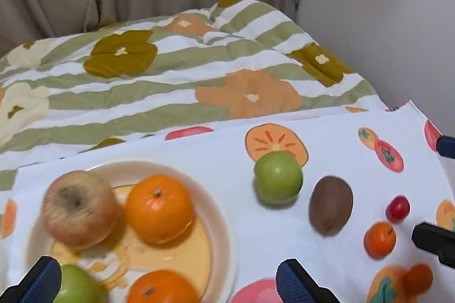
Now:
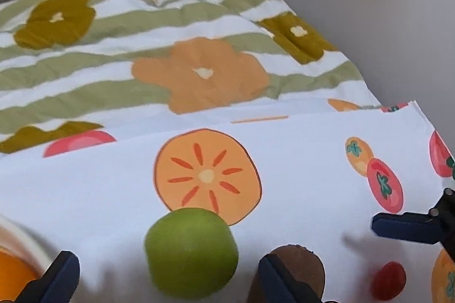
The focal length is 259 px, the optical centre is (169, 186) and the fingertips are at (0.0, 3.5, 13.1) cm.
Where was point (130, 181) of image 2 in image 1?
[231, 150]
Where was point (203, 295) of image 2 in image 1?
[285, 206]
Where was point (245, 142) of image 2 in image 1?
[294, 130]
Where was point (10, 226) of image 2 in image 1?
[167, 165]
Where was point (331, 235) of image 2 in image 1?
[354, 181]
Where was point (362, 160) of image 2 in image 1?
[370, 140]
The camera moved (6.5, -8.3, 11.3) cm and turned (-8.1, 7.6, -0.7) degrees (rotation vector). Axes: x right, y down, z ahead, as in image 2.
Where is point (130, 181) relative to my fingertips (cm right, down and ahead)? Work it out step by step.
Match in image 1: (231, 150)
Lens distortion: small
With the camera's turn undone = (231, 150) rotated by (8.1, -7.6, 0.7) degrees = (197, 113)
Shift in y = 113 - 181 = -68 px
Pixels from centre = 113 - 186 = -73 px
Depth = (focal length * move down - pixels from centre * move ahead) / shift = (259 * (-8.3) - (-73) * 11.3) / (-68) = (-2149.7 - (-824.9)) / (-68) = -1324.8 / (-68) = 19.5 cm
Right of the camera = (x - centre x) * depth / focal length = (130 - 169) * 19.5 / 259 = -2.9 cm
Down from the camera = (y - centre y) * depth / focal length = (181 - 186) * 19.5 / 259 = -0.4 cm
Offset = (right, down, depth) - fingertips = (-2.9, -0.4, 19.5) - (0.0, 3.5, 13.1) = (-2.9, -3.9, 6.4) cm
Between the fingers? no
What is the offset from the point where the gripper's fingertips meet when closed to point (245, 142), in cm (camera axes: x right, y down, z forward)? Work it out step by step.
Match in image 1: (294, 130)
Lens distortion: too large to triangulate
Depth: about 21.1 cm
Right of the camera: about 6.4 cm
Down from the camera: about -3.8 cm
Offset = (right, down, depth) - fingertips = (6.4, -3.8, 21.1) - (0.0, 3.5, 13.1) = (6.4, -7.3, 8.0) cm
Between the fingers? no
